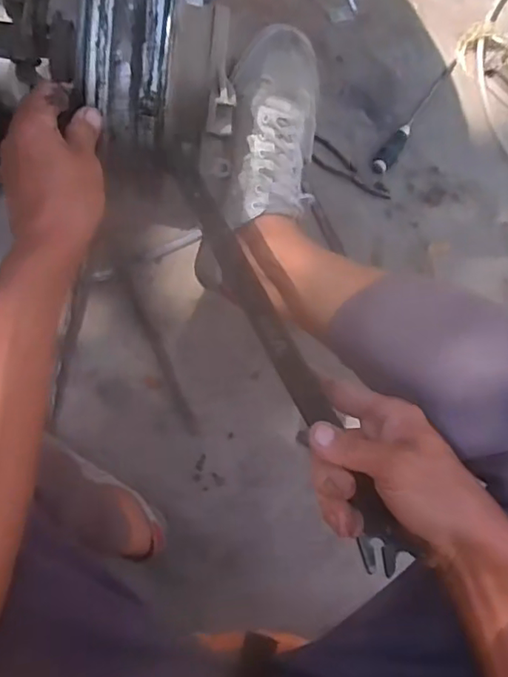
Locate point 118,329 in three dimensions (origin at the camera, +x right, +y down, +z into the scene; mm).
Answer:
(-201, -13, 827)

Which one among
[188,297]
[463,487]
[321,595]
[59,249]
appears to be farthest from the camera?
[188,297]

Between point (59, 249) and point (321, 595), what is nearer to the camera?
point (59, 249)

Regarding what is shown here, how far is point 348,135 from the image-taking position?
3.126 feet

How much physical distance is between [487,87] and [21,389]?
0.97 metres

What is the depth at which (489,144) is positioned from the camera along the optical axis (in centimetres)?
98.9

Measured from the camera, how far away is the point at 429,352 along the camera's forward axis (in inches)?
16.70

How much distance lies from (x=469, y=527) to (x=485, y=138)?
850 mm

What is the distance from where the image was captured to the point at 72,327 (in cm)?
82.1

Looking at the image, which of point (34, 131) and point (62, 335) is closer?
point (34, 131)

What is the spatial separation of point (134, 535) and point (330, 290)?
1.307 feet

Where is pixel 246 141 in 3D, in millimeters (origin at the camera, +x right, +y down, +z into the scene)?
(-8, -188, 538)

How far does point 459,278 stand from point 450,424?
1.917ft

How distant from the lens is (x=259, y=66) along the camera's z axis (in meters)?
0.52

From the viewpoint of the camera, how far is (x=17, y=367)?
0.35 meters

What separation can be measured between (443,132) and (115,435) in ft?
2.43

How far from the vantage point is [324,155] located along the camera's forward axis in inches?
37.34

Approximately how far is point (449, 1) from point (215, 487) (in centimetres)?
95.5

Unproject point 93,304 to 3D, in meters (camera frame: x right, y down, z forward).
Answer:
(-0.236, -0.050, 0.826)

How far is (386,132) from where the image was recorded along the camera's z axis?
3.137 feet

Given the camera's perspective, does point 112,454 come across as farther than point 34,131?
Yes

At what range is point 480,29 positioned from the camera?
990mm

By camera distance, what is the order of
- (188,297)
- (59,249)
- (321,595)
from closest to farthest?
(59,249)
(321,595)
(188,297)
